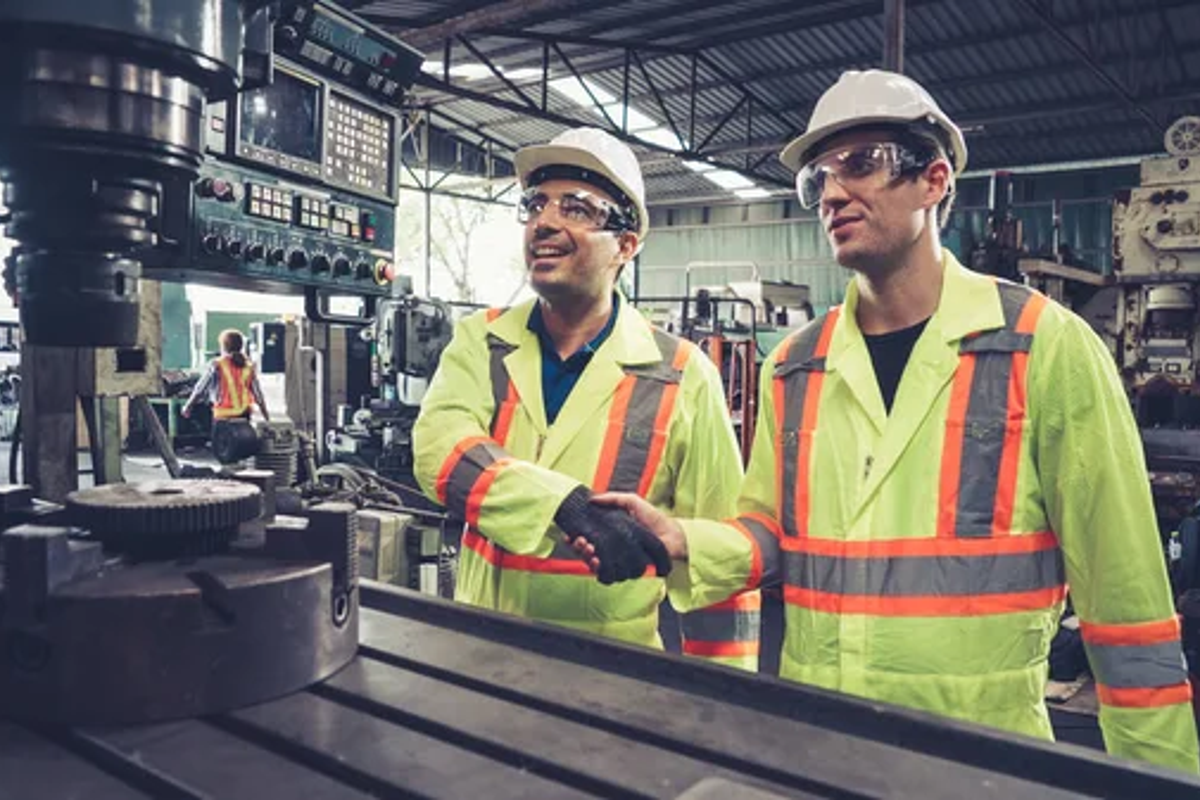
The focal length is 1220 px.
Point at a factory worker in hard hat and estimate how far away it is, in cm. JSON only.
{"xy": [942, 466], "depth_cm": 163.3}
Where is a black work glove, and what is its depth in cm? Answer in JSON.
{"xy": [611, 537], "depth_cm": 157.3}
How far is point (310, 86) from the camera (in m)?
2.099
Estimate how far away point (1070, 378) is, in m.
1.601
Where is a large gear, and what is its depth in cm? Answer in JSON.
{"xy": [165, 511], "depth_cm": 125.3}
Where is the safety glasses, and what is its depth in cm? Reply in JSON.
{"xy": [859, 169], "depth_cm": 175.9}
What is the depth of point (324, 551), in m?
1.301
